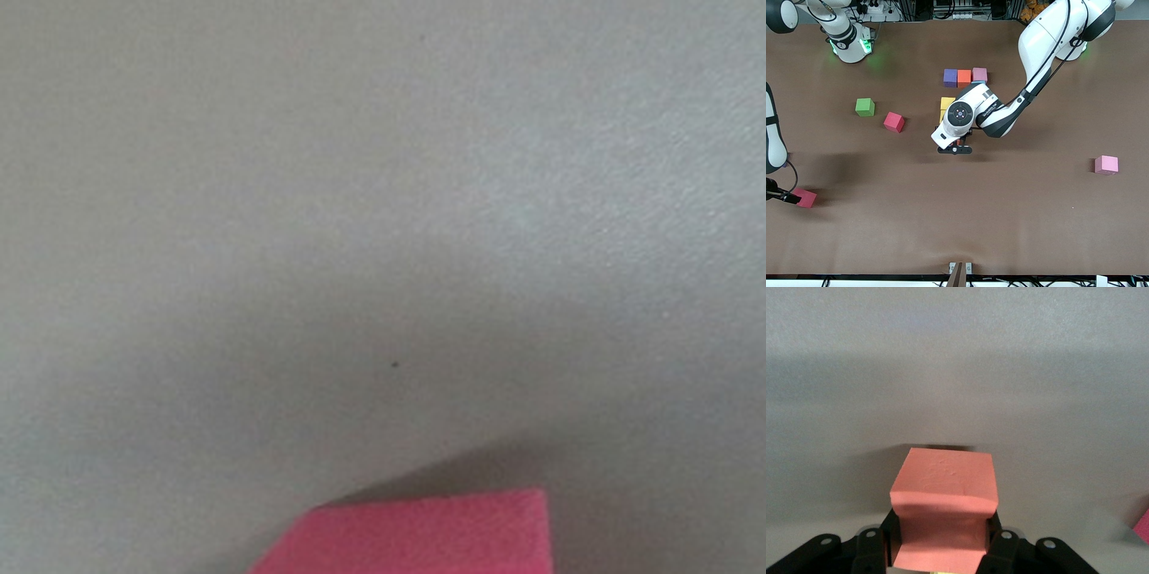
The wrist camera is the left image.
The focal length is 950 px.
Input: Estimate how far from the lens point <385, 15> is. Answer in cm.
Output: From where the picture was taken, point <385, 15> is about 23.0 centimetres away.
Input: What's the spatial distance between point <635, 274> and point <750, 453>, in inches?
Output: The distance from point <635, 274> to point <750, 453> is 2.0 inches.
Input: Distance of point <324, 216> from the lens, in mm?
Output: From where the picture was taken, point <324, 216> is about 232 millimetres away.
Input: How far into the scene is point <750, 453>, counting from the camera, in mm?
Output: Point <750, 453> is at a depth of 217 millimetres.
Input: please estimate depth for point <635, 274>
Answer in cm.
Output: The z-distance from the camera to point <635, 274> is 22.1 centimetres.
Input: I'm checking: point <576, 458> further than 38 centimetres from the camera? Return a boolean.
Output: False
